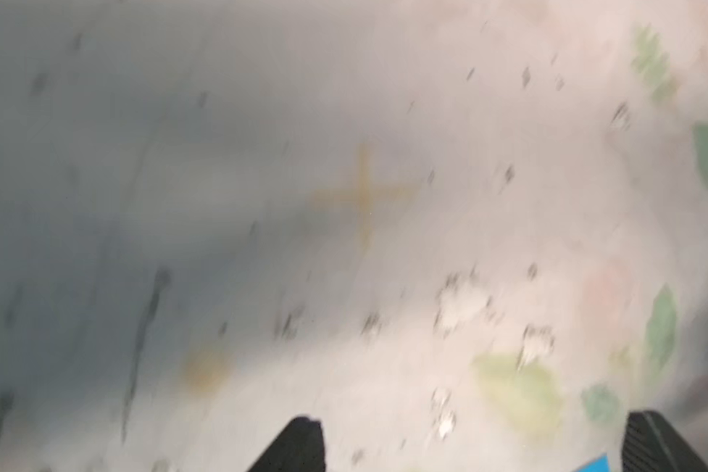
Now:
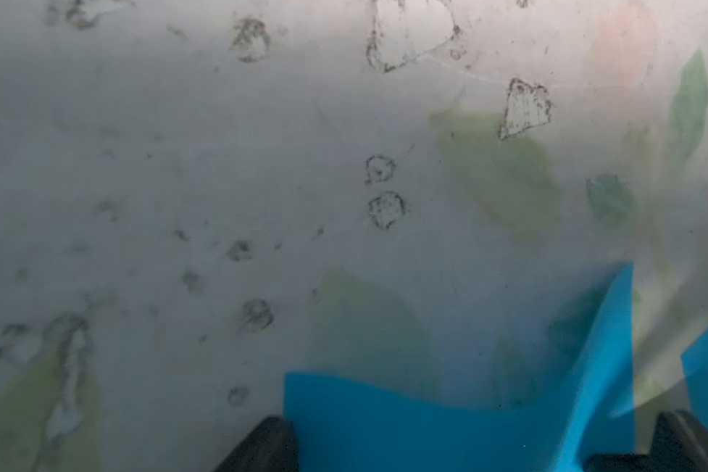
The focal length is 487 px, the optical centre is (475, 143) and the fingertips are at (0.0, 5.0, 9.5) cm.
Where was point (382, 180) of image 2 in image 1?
[442, 405]
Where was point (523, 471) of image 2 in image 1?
out of view
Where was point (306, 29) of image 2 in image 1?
[401, 316]
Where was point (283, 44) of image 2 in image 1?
[388, 327]
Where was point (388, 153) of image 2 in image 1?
[446, 386]
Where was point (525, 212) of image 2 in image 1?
[537, 419]
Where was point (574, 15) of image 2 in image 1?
[568, 278]
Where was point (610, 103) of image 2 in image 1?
[597, 333]
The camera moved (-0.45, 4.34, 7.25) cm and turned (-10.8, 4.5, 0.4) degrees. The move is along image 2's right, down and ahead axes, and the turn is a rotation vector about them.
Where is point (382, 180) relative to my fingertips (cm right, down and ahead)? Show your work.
Same point in image 1: (442, 405)
Lens distortion: small, but non-square pixels can throw off triangulation
Depth by eye ≈ 10.5 cm
Right of the camera = (x - centre x) * depth / focal length = (382 - 475) * 10.5 / 487 = -2.0 cm
Down from the camera = (y - centre y) * depth / focal length = (180 - 143) * 10.5 / 487 = 0.8 cm
From the fingertips = (right, down, depth) - fingertips = (-2.0, 0.8, 10.5) - (0.0, 5.0, 9.5) = (-2.0, -4.2, 1.0) cm
Between the fingers? no
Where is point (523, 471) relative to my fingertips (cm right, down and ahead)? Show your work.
Same point in image 1: out of view, so can't triangulate
Depth by eye ≈ 12.3 cm
Right of the camera ≈ 1.2 cm
Down from the camera ≈ 7.7 cm
From the fingertips = (right, down, depth) - fingertips = (1.2, 7.7, 12.3) - (0.0, 5.0, 9.5) = (1.2, 2.7, 2.8) cm
Between the fingers? no
